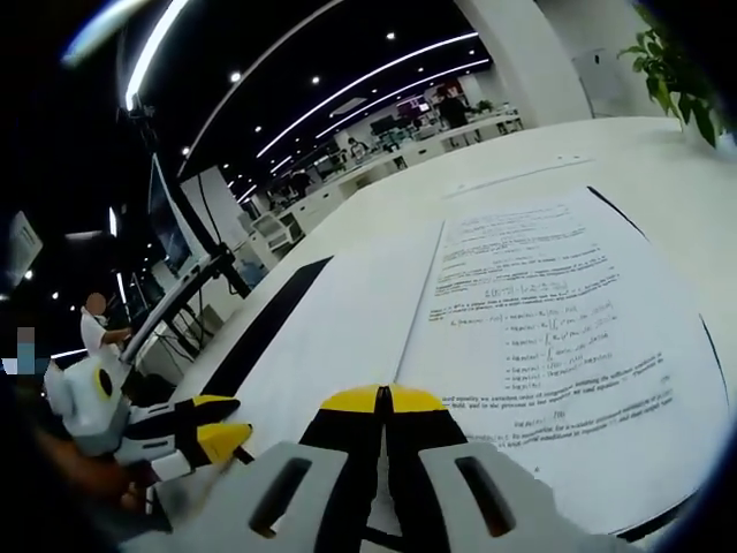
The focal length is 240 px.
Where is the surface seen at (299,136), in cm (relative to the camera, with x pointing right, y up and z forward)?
(-193.1, 362.1, 501.6)

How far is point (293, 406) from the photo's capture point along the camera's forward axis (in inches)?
5.97

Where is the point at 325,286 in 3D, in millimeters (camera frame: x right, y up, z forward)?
(-67, -4, 304)

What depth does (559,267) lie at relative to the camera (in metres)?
0.128

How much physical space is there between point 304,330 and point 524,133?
0.908 meters

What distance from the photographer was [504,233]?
19.2 cm

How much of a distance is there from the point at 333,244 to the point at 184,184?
4708 mm

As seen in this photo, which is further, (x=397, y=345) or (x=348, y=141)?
(x=348, y=141)

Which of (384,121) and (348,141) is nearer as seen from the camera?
(384,121)

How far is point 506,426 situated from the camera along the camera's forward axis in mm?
77

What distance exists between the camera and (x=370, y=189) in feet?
2.840

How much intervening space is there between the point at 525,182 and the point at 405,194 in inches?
11.74

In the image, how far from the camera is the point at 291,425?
13.6 cm

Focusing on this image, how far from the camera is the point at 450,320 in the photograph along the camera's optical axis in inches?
5.75

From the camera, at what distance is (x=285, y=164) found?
5.181m

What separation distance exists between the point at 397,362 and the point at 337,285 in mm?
160

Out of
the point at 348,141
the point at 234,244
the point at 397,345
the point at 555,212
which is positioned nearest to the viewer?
the point at 397,345
